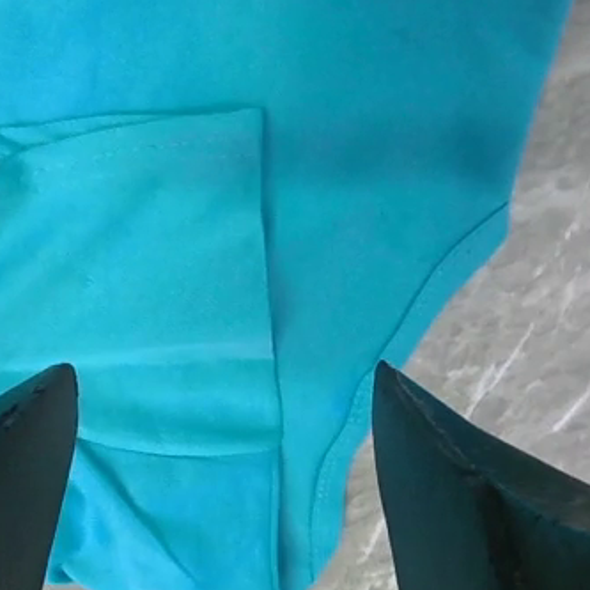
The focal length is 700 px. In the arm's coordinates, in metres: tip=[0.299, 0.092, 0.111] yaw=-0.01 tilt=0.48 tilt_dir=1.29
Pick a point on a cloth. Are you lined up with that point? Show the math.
Cloth: pixel (179, 137)
Going straight down, the gripper lands at: (194, 234)
Offset right in the image ≈ -0.004 m
Offset up in the image ≈ 0.034 m
Image right, in the arm's axes = (cos(yaw), sin(yaw)) = (cos(-0.01), sin(-0.01)) = (1.000, -0.010)
Image up, in the arm's axes = (-sin(yaw), cos(yaw)) = (0.010, 1.000)
Move = offset right · image right + offset up · image up = -0.004 · (1.000, -0.010) + 0.034 · (0.010, 1.000) = (-0.004, 0.034) m
Target = tip + move = (0.299, 0.092) + (-0.004, 0.034) = (0.295, 0.126) m
Distance to move = √((-0.004)² + 0.034²) = 0.034 m
Lined up (within 0.02 m)? 0.034 ≥ 0.02, so no
